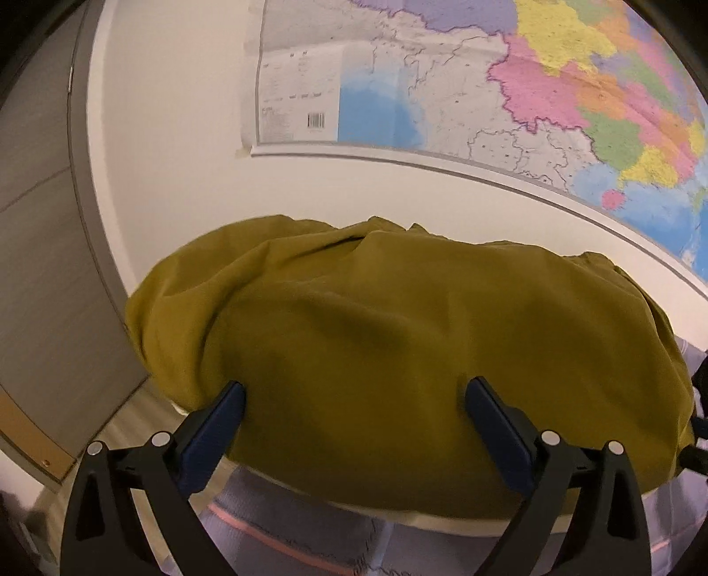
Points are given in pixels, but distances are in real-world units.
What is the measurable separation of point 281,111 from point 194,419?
15.71 inches

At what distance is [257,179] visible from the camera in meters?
0.38

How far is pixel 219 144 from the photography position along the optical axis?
1.250ft

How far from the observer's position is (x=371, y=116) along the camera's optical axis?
0.27 metres

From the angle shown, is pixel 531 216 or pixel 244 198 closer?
pixel 531 216

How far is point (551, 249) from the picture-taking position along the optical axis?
252 mm

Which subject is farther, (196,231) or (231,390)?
(196,231)

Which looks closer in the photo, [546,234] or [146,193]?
[546,234]

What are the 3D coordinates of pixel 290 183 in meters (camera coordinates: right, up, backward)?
(-0.089, 0.181, -0.364)

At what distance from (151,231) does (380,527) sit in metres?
0.82

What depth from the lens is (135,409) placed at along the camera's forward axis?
0.78m

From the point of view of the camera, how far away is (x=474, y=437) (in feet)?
0.29

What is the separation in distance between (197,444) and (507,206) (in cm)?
33.1

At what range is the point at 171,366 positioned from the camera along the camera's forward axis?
0.11 m

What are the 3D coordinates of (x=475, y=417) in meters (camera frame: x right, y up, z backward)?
(0.045, -0.040, -0.087)

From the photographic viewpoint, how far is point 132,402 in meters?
0.80

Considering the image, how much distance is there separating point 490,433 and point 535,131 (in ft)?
1.00
